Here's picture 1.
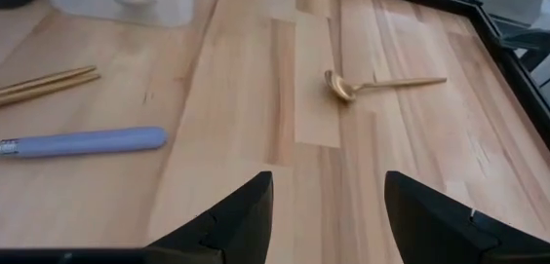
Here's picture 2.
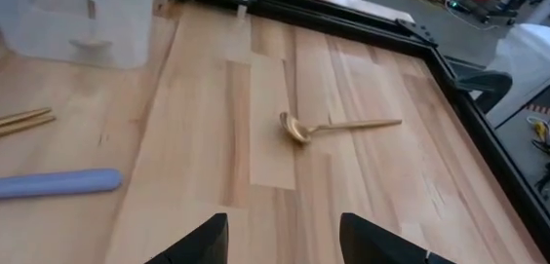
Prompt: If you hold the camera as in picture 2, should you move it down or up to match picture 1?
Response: down

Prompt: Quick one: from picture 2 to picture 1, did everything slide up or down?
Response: up

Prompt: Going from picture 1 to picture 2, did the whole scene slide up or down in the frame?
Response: down

